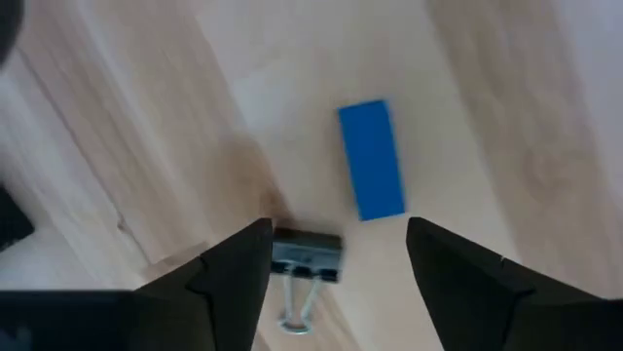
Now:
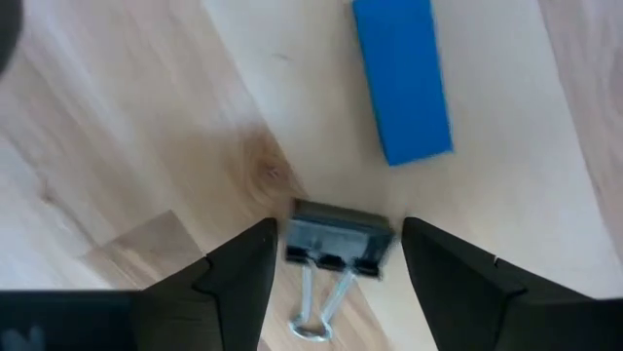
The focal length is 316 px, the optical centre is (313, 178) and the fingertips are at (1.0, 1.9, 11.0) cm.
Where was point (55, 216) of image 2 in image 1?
[126, 242]
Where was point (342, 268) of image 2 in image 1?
[311, 277]
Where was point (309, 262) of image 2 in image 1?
[288, 273]
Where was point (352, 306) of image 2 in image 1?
[324, 309]
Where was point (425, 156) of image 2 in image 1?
[386, 215]
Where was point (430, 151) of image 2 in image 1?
[389, 211]
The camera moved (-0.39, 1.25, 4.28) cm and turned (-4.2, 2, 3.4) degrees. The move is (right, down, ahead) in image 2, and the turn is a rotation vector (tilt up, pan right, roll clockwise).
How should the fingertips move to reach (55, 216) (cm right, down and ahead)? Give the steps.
Match in image 1: (126, 242)
Lens distortion: small
With the camera's turn undone = (126, 242) rotated by (4.2, -2, -3.4) degrees = (117, 231)
Disparity in x = 117 - 55 = 62 px
Pixels from centre = 117 - 313 = -196 px
Depth = (focal length × move right - pixels from centre × move ahead) / disparity = (316 × (-0.39) - (-196) × 4.28) / 62 = (-123.24 - (-838.88)) / 62 = 715.64 / 62 = 11.5 cm
Right of the camera = (x - centre x) × depth / focal length = (55 - 313) × 11.5 / 316 = -9.4 cm
Down from the camera = (y - centre y) × depth / focal length = (216 - 178) × 11.5 / 316 = 1.4 cm
Offset = (right, down, depth) - fingertips = (-9.4, 1.4, 11.5) - (1.0, 1.9, 11.0) = (-10.4, -0.5, 0.5) cm
Between the fingers? no
